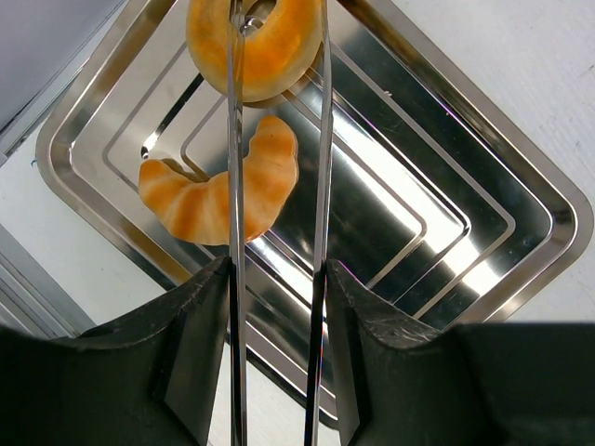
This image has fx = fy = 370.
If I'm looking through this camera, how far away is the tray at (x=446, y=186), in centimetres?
about 26.1 cm

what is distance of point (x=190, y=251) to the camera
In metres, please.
about 0.288 m

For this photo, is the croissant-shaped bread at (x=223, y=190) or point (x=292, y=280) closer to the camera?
the croissant-shaped bread at (x=223, y=190)

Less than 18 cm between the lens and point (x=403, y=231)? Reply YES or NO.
NO

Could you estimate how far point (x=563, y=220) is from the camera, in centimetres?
about 25.6 cm

